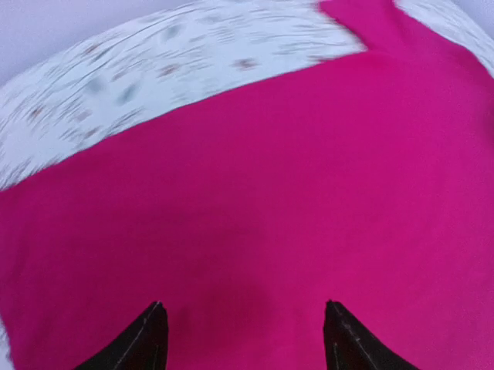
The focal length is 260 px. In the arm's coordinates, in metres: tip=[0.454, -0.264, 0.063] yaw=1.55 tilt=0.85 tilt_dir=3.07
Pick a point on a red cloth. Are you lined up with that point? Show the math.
Red cloth: pixel (335, 179)
Spot straight below the gripper: (239, 304)
Offset right in the picture ~ 0.071 m
Offset up in the picture ~ 0.086 m
Picture right, in the arm's axes = (cos(yaw), sin(yaw)) = (cos(1.55), sin(1.55)) = (0.021, 1.000)
Picture up, in the arm's axes = (-sin(yaw), cos(yaw)) = (-1.000, 0.021)
Move = offset right * picture right + offset up * picture up = 0.071 * (0.021, 1.000) + 0.086 * (-1.000, 0.021) = (-0.085, 0.073) m
Goal = tip + move = (0.454, -0.264) + (-0.085, 0.073) = (0.369, -0.191) m
Distance to move = sqrt((-0.085)**2 + 0.073**2) = 0.112 m
Lined up (within 0.02 m)? 0.112 >= 0.02, so no
